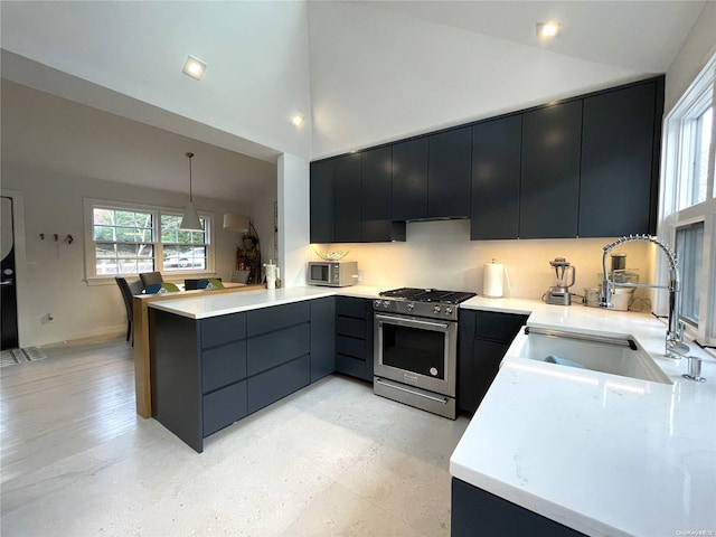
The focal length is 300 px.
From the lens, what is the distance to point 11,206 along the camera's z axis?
3.86 m

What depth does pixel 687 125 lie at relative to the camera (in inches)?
70.4

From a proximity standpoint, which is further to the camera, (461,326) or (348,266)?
(348,266)

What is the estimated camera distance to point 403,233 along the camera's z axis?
10.6ft

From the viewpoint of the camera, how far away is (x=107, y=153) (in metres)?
4.03

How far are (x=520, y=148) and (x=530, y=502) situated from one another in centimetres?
245

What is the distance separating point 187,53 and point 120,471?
2.75m

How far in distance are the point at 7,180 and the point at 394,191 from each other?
16.0 ft

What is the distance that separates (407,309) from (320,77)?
2277 mm

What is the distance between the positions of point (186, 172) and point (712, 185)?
18.7 ft

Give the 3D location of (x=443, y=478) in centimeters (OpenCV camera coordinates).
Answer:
(50, 124, 177)

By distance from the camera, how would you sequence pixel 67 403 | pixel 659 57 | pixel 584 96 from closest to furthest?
pixel 659 57, pixel 584 96, pixel 67 403

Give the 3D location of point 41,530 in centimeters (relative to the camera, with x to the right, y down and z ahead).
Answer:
(-150, 125, 143)

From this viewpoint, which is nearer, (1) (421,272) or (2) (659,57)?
(2) (659,57)

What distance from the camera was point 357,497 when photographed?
1.64m

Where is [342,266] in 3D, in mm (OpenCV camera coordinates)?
(-163, -18, 3244)

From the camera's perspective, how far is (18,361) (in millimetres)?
3492

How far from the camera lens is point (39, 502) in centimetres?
159

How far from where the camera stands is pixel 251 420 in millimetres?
2385

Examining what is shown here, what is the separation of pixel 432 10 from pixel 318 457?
3.04m

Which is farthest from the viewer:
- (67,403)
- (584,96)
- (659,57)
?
(67,403)

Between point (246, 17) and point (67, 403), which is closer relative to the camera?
point (246, 17)

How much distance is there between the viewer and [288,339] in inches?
101
